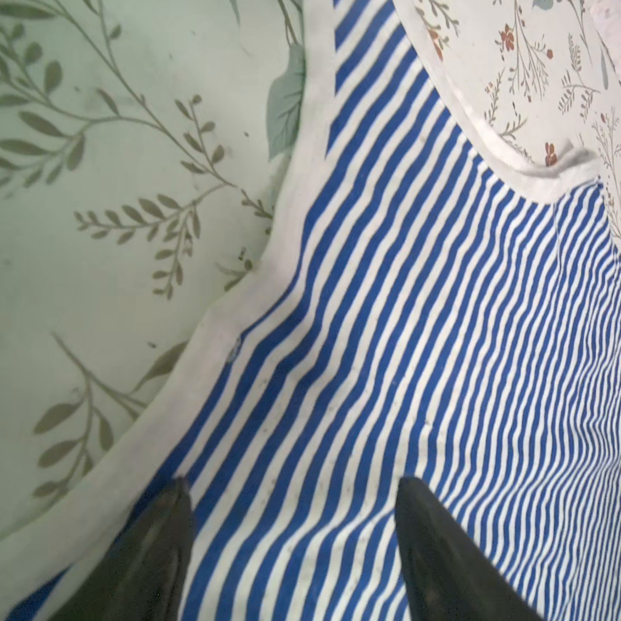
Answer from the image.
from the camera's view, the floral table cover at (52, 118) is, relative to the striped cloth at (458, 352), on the left.
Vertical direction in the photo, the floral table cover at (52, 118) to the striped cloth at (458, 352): down.
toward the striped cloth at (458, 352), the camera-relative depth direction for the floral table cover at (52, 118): farther
